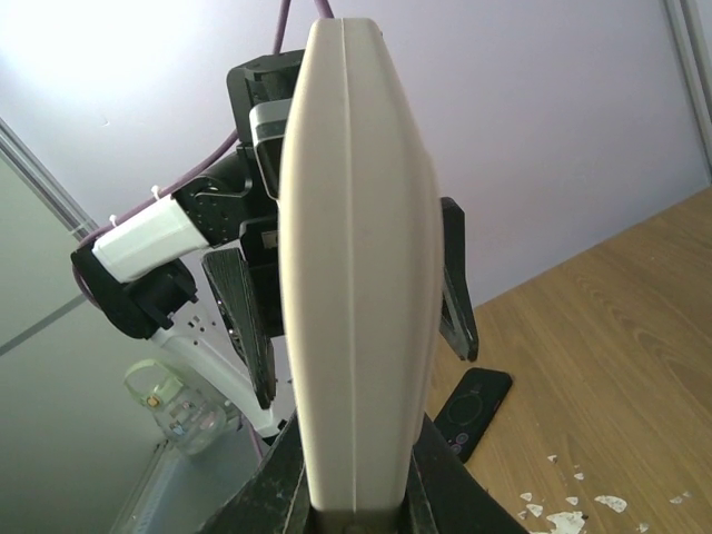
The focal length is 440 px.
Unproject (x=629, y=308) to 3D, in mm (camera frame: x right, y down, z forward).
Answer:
(374, 55, 595)

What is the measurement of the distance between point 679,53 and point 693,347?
482 millimetres

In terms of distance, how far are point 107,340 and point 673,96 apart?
114.2 cm

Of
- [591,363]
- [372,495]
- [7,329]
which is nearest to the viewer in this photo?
[372,495]

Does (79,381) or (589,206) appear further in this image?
(79,381)

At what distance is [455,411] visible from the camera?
0.60 metres

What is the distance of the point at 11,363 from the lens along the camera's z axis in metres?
0.91

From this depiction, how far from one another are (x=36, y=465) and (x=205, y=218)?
104.6 cm

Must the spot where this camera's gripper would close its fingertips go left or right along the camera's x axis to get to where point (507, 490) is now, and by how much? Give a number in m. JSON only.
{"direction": "right", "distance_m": 0.167}

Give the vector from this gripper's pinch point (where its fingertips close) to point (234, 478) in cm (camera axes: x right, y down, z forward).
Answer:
(-23.1, 35.9, 71.1)

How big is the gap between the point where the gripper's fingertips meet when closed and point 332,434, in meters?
0.04

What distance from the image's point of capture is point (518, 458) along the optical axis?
1.654ft

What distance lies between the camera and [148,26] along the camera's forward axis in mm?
663

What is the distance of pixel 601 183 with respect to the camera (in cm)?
76.9

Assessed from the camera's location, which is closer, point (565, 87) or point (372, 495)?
point (372, 495)

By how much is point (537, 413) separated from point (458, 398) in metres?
0.11

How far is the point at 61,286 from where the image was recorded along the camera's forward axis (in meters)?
0.85

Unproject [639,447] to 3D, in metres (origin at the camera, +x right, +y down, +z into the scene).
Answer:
(0.287, 0.183, 0.440)

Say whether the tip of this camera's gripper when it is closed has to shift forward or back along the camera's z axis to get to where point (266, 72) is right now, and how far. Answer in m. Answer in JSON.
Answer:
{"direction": "forward", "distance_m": 0.167}

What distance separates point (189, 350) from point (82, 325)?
20.20 inches

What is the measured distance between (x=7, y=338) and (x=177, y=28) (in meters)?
0.71

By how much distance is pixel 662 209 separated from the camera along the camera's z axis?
2.580 feet

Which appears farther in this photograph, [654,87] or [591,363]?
[654,87]

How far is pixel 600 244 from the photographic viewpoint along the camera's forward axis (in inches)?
29.56

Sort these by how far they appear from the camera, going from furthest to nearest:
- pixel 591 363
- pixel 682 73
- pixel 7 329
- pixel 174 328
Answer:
pixel 7 329 > pixel 682 73 > pixel 591 363 > pixel 174 328

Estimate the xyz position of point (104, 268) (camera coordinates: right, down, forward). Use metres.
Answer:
(-0.271, 0.000, 0.461)

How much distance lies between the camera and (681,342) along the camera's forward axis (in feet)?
1.68
